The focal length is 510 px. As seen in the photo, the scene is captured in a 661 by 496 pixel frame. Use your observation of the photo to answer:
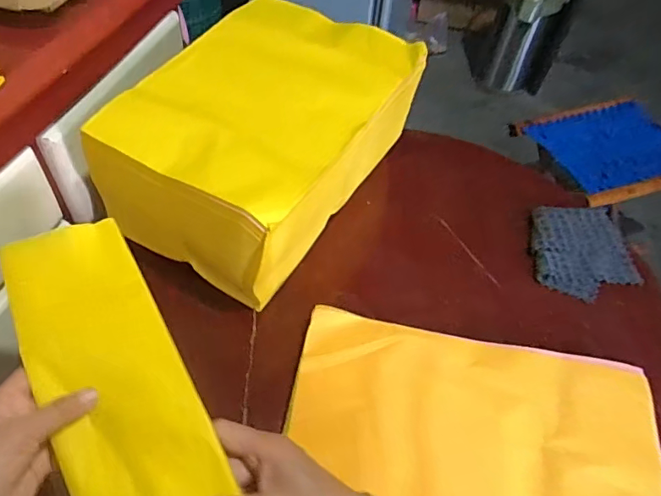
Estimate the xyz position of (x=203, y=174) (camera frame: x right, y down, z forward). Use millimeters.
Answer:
(-134, -76, 524)

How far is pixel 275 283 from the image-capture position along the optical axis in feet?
2.020

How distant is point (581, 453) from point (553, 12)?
4.913ft

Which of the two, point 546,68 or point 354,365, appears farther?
point 546,68

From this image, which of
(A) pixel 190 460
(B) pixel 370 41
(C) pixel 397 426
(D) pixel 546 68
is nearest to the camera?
(A) pixel 190 460

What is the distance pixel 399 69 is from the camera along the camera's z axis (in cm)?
64.5

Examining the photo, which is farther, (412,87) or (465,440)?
(412,87)

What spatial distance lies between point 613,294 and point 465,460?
0.300m

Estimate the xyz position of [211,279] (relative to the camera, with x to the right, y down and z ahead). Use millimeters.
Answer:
(-153, 40, 633)

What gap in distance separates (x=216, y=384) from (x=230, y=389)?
1.7cm

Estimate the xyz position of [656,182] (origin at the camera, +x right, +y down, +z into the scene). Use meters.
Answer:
(0.666, -0.134, 1.193)

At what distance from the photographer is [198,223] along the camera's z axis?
55.1 centimetres

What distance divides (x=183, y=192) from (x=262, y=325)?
7.41 inches

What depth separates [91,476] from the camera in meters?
0.350

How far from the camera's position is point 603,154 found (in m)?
1.196

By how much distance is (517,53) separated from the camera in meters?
1.805

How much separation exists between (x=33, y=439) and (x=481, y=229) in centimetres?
60.7

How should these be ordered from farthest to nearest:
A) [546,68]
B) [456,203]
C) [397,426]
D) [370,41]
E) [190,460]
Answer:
[546,68]
[456,203]
[370,41]
[397,426]
[190,460]

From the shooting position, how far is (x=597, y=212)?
77.8 centimetres

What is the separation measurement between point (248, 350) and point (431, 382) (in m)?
0.204

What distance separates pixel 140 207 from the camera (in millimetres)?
602

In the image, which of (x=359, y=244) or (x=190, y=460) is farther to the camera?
(x=359, y=244)

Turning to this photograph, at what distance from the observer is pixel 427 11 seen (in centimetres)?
220.1
